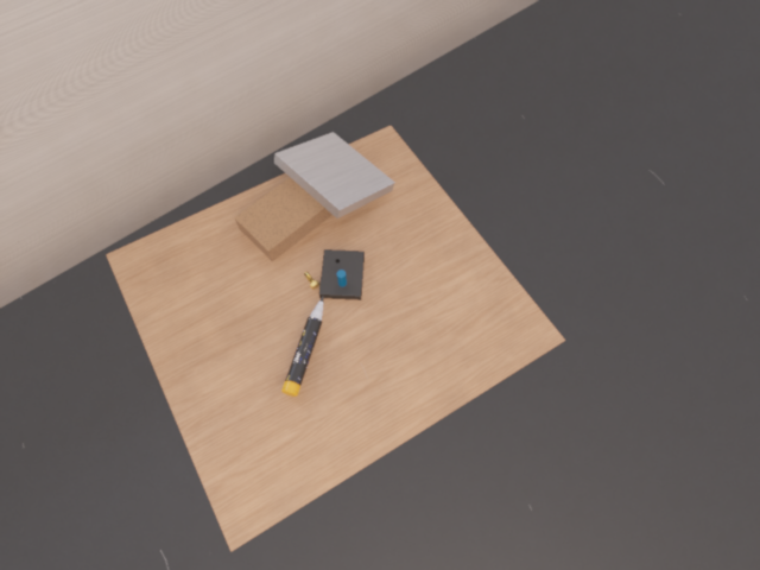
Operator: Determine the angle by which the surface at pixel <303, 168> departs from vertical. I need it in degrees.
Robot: 72 deg
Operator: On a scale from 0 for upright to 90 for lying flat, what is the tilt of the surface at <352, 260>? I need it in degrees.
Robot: 90 deg
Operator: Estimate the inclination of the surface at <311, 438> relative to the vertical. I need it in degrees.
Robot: 90 deg
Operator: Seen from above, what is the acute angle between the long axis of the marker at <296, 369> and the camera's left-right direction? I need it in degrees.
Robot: 75 deg
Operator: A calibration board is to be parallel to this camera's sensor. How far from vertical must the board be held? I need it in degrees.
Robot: 63 deg
